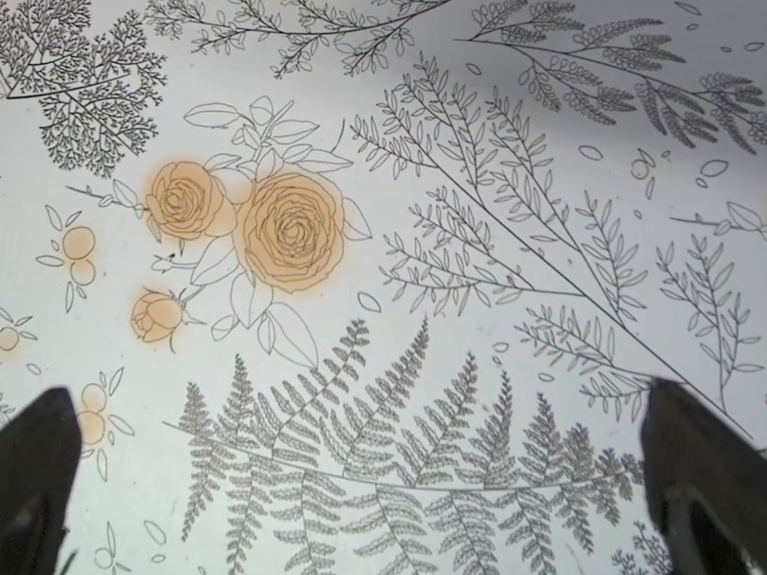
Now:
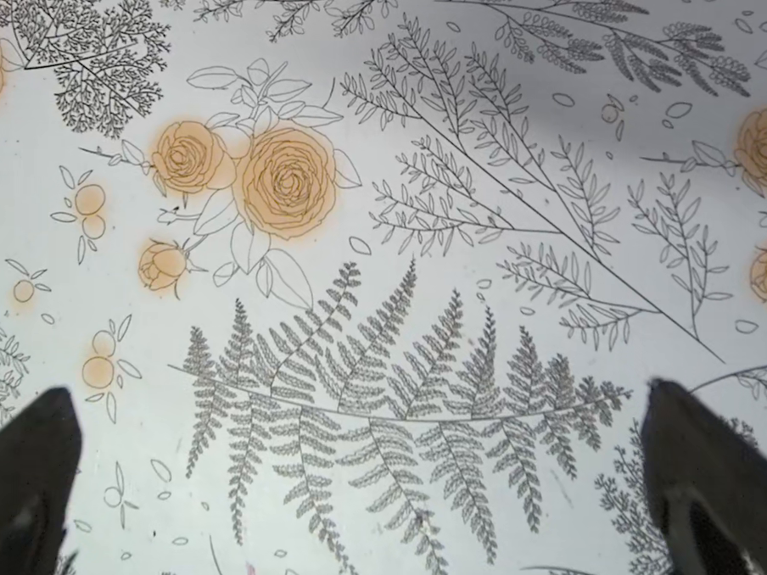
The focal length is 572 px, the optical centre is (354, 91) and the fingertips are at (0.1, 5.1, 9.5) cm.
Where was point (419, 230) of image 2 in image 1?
[433, 287]
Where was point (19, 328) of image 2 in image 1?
[2, 378]
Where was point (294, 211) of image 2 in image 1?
[298, 262]
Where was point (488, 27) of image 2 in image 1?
[511, 71]
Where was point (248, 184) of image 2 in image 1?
[249, 232]
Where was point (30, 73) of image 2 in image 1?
[13, 103]
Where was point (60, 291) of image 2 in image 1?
[47, 340]
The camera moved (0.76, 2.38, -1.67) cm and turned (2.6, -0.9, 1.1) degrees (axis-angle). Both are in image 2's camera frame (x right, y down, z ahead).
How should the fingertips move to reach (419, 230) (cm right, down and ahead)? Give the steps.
In image 1: (433, 287)
Lens distortion: small
Corrected for the turn = (433, 287) rotated by (-2.6, 0.9, -1.1) degrees = (448, 315)
Shift in y = 315 - 230 = 85 px
Pixels from centre = 315 - 91 = 224 px
Depth = (focal length * move down - pixels from centre * move ahead) / shift = (572 * 2.38 - 224 * (-1.67)) / 85 = (1361.36 - (-374.08)) / 85 = 1735.44 / 85 = 20.4 cm
Right of the camera: about 2.3 cm
Down from the camera: about 4.6 cm
From the fingertips = (right, down, depth) - fingertips = (2.3, 4.6, 20.4) - (0.1, 5.1, 9.5) = (2.2, -0.5, 10.9) cm
Is that point where the fingertips would close? no
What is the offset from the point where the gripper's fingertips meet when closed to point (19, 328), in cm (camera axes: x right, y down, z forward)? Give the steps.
In image 1: (2, 378)
Lens distortion: small
Corrected for the turn = (2, 378) rotated by (-2.6, 0.9, -1.1) degrees = (12, 415)
Shift in y = 415 - 328 = 87 px
Pixels from centre = 415 - 91 = 324 px
Depth = (focal length * move down - pixels from centre * move ahead) / shift = (572 * 2.38 - 324 * (-1.67)) / 87 = (1361.36 - (-541.08)) / 87 = 1902.44 / 87 = 21.9 cm
Right of the camera: about -12.9 cm
Down from the camera: about 8.4 cm
From the fingertips = (right, down, depth) - fingertips = (-12.9, 8.4, 21.9) - (0.1, 5.1, 9.5) = (-13.0, 3.3, 12.4) cm
Is that point where the fingertips would close? no
